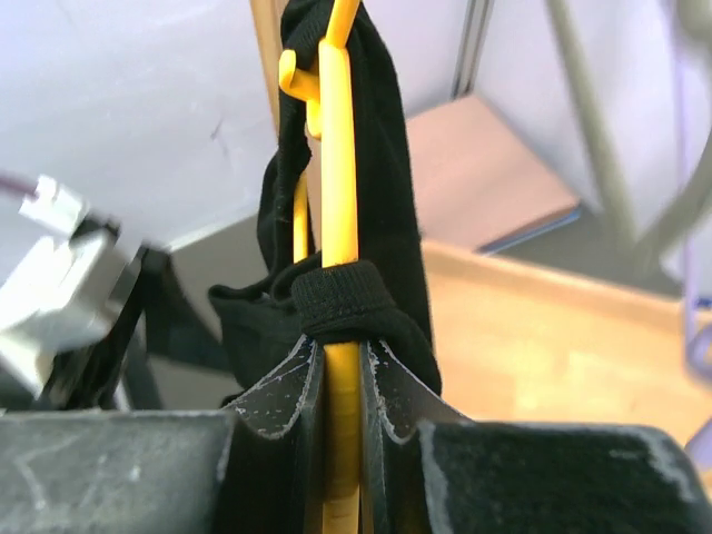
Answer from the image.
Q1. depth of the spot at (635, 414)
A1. 52.0 cm

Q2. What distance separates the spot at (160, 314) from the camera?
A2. 28.9 cm

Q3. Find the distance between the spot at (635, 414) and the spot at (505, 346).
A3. 16.7 cm

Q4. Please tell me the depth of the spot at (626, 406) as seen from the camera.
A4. 52.6 cm

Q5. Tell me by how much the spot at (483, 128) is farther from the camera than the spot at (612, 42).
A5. 20.1 cm

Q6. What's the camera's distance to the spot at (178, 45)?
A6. 53.1 cm

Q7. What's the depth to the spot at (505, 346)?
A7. 57.2 cm

